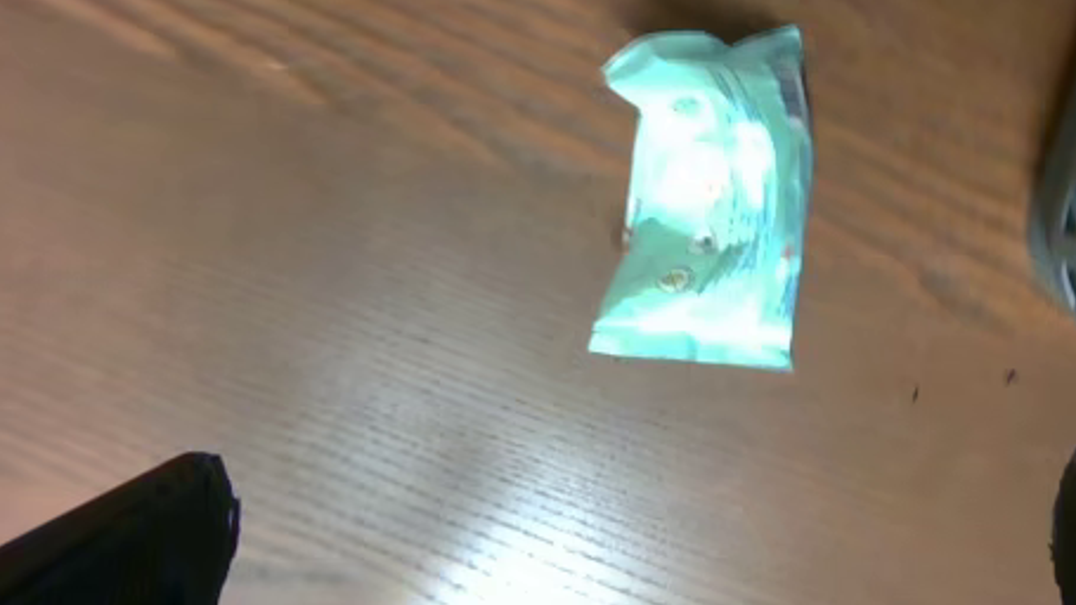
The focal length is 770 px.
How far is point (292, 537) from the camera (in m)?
0.311
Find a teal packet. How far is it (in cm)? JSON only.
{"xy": [698, 306], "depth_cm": 26.1}
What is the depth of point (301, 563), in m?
0.312
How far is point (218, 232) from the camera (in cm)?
30.1
